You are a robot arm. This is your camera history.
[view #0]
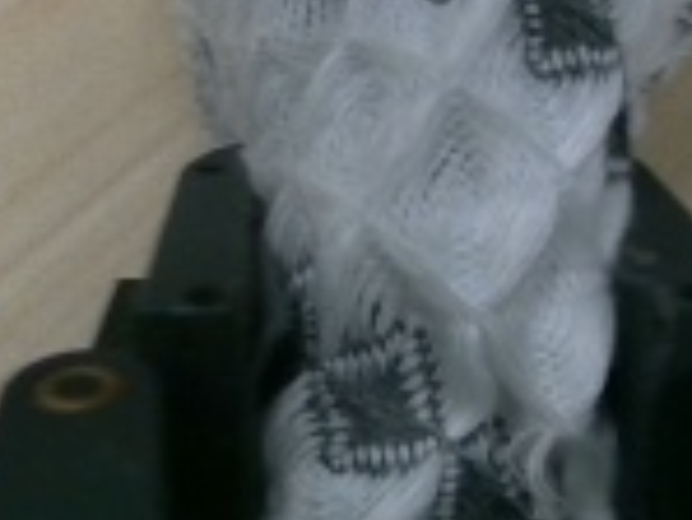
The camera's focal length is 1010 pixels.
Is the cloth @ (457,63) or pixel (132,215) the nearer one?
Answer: the cloth @ (457,63)
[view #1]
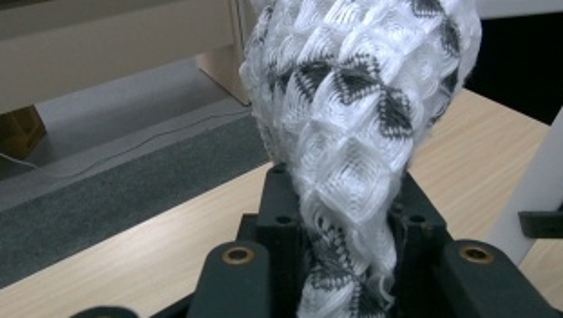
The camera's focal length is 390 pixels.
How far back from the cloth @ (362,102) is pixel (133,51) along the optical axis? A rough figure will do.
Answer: approx. 56 in
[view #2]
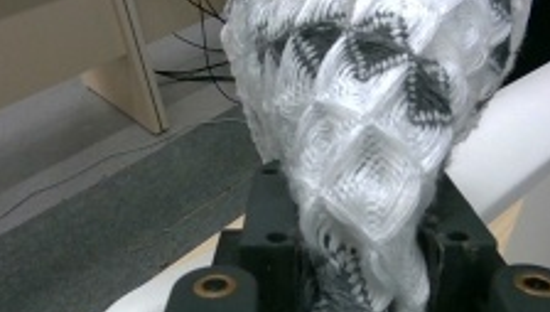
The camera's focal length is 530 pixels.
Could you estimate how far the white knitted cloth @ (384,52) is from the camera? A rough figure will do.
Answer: approx. 3 in
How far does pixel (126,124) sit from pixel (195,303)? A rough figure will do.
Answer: approx. 79 in
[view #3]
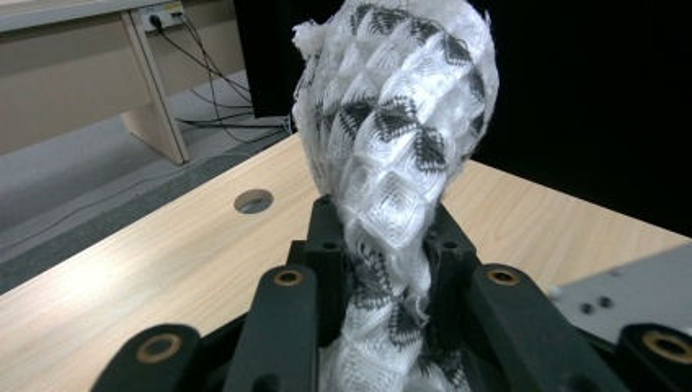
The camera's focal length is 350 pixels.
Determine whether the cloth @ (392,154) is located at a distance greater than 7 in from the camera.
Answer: no
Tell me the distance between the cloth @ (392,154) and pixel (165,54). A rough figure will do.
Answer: approx. 65 in
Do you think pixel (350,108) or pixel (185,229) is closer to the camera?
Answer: pixel (350,108)
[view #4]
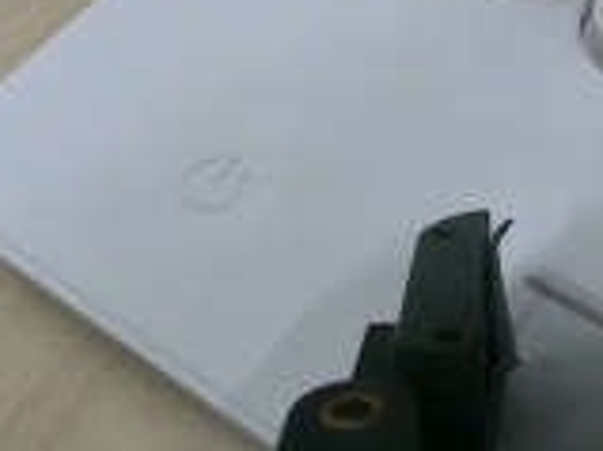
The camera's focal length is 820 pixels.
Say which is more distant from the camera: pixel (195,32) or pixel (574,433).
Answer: pixel (195,32)
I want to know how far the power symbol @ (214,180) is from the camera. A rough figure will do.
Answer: approx. 5 in
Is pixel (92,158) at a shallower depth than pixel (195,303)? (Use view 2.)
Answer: no
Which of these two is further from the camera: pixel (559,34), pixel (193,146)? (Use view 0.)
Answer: pixel (193,146)
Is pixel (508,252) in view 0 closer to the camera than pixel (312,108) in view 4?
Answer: yes
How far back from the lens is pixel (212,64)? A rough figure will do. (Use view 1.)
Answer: approx. 82 in
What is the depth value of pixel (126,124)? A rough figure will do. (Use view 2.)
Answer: approx. 78 in
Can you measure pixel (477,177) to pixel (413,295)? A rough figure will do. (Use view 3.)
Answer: approx. 17 in
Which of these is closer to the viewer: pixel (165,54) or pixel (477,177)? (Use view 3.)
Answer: pixel (477,177)
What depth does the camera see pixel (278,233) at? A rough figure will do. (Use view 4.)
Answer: approx. 5 in
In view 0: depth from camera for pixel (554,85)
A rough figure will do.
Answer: approx. 3 in
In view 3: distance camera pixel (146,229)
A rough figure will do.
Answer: approx. 16 in
